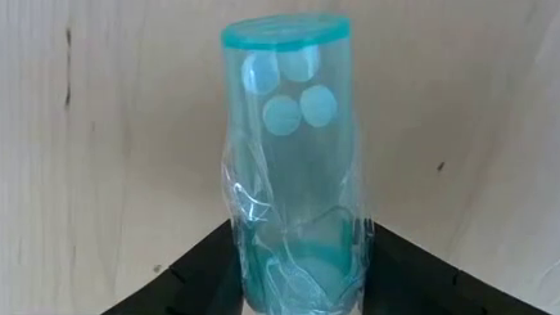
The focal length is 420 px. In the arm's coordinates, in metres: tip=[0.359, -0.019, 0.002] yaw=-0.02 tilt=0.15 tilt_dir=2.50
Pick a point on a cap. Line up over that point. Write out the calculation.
Cap: at (296, 283)
Where the gripper would land: (298, 243)
Offset right in the image ~ 0.000 m
Offset up in the image ~ 0.001 m
Image right, in the arm's axes = (cos(yaw), sin(yaw)) = (cos(-0.02), sin(-0.02)) = (1.000, -0.020)
Image up, in the arm's axes = (-sin(yaw), cos(yaw)) = (0.020, 1.000)
Move = offset right * image right + offset up * image up = 0.000 * (1.000, -0.020) + 0.001 * (0.020, 1.000) = (0.000, 0.001) m
Goal = tip + move = (0.359, -0.019) + (0.000, 0.001) = (0.359, -0.018) m
Distance to move = sqrt(0.000**2 + 0.001**2) = 0.001 m
Lined up already (within 0.02 m)? 0.001 < 0.02, so yes
